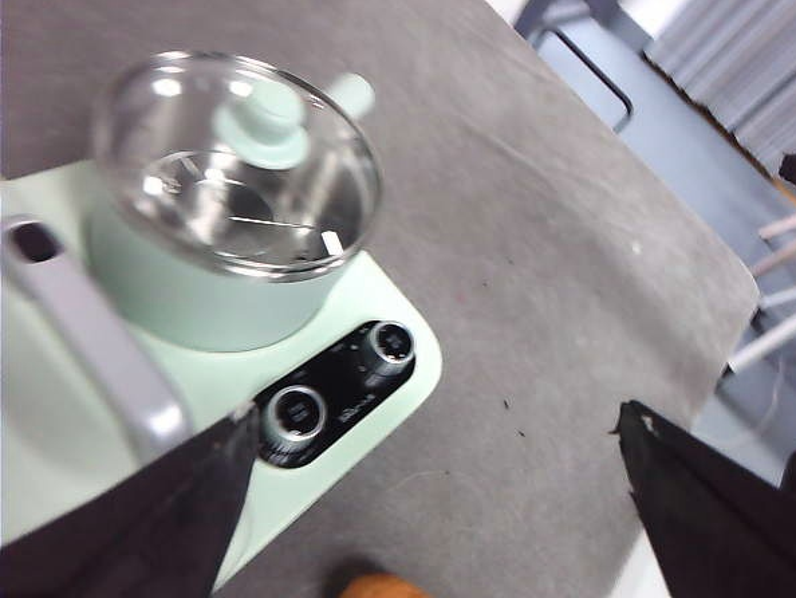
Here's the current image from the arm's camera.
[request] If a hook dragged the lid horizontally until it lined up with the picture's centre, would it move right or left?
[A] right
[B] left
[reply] [A]
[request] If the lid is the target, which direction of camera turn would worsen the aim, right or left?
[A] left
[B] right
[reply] [B]
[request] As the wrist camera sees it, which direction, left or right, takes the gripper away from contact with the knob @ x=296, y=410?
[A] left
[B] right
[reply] [B]
